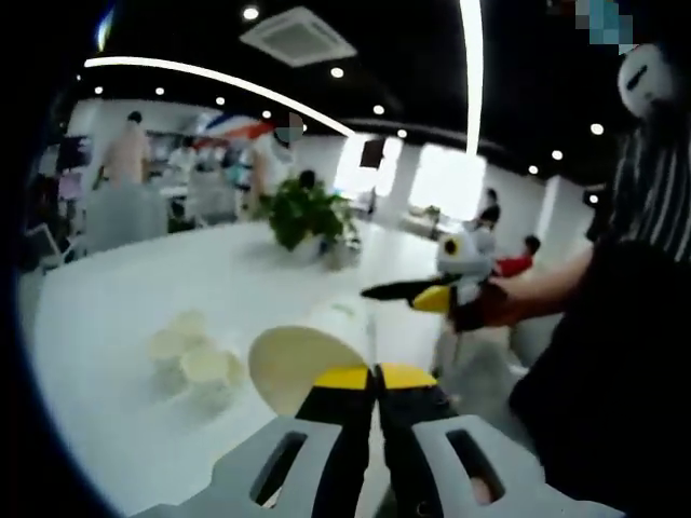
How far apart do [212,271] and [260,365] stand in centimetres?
69.3

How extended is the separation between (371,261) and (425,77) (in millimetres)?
3020

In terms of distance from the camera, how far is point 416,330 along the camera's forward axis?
0.599 metres

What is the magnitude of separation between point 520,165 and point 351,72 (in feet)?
13.731

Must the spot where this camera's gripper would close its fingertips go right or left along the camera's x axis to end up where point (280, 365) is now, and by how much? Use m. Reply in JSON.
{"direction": "left", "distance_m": 0.042}

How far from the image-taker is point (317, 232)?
0.829m

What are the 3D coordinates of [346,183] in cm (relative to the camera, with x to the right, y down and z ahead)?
(-59.2, -210.3, 567.2)

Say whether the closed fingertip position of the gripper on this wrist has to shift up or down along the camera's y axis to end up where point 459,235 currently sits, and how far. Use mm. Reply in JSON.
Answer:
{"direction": "up", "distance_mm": 93}

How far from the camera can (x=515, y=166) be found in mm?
4234

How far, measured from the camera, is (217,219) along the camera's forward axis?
2202 mm

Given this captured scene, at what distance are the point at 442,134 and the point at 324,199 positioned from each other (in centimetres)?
455.2

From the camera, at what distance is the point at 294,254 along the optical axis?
86.4 centimetres

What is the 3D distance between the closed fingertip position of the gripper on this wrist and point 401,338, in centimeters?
45.6

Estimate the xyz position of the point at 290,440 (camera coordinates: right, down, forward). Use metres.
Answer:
(-0.024, 0.055, 0.053)

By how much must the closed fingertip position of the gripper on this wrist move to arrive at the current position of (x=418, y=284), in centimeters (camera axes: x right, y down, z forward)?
(7.5, -2.3, 20.7)

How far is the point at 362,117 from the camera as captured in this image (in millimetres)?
4529

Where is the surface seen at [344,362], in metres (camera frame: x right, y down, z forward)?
(-0.011, 0.044, 0.098)

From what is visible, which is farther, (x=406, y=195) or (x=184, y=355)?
(x=406, y=195)

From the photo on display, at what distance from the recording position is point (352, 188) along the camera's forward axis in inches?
221.62

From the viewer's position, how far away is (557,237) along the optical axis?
10.349 feet

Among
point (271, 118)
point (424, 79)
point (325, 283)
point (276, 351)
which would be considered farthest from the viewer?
point (271, 118)

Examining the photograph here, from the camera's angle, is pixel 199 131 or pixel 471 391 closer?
pixel 471 391

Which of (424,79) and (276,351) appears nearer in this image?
(276,351)

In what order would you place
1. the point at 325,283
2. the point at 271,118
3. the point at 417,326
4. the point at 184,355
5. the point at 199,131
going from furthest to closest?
the point at 271,118
the point at 199,131
the point at 325,283
the point at 417,326
the point at 184,355

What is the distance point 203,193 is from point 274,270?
2188 mm

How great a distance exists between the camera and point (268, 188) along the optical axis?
1362mm

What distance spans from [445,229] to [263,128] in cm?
523.7
